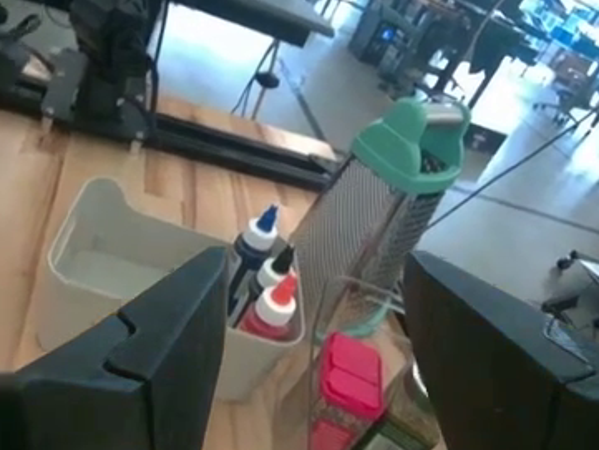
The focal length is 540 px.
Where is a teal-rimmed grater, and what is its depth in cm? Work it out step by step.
Pixel: (359, 231)
Edge pixels: (333, 175), (422, 234)
Size in the image = √((422 − 333)² + (234 − 175)²) = 107 px
True size ≈ 10.6 cm
Depth = focal length × true size ÷ size in the image = 540 × 10.6 ÷ 107 = 53.5 cm
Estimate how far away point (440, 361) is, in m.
0.088
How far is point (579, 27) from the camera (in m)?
4.762
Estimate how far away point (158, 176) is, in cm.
65.7
